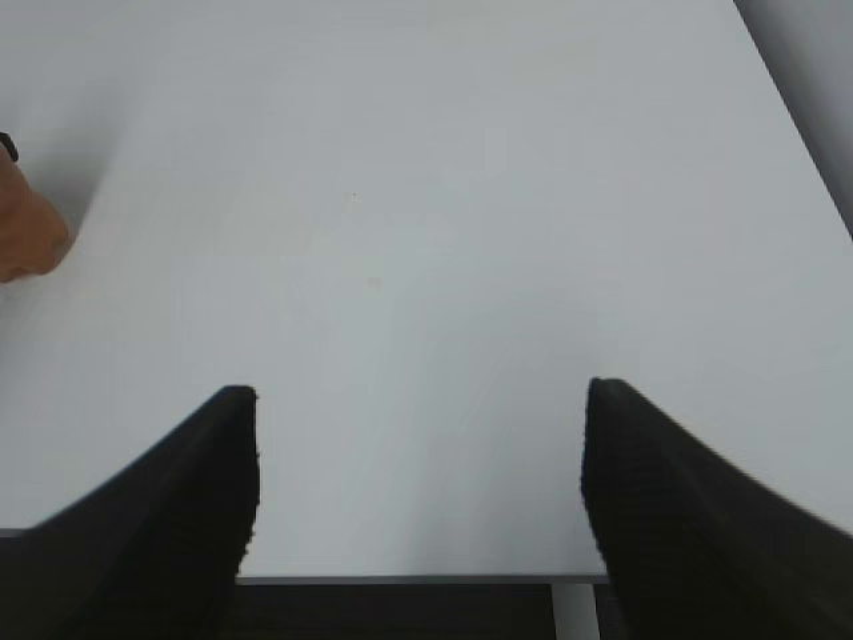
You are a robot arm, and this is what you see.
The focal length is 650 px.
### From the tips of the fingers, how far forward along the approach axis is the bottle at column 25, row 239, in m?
0.284 m

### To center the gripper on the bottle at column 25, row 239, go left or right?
left

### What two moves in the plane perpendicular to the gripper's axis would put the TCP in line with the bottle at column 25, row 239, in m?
left 0.234 m, then down 0.060 m

